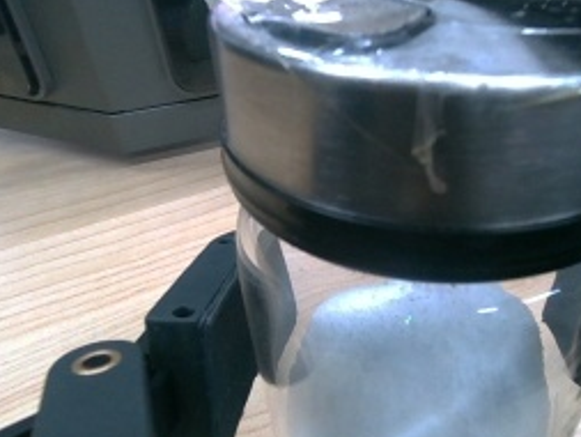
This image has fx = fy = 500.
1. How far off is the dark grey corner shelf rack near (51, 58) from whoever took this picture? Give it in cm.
22.4
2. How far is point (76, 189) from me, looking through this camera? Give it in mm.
228
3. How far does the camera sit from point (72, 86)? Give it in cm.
23.0
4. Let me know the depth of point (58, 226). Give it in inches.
8.1
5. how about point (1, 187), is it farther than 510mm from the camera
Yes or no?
no
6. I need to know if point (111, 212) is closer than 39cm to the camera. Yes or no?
yes
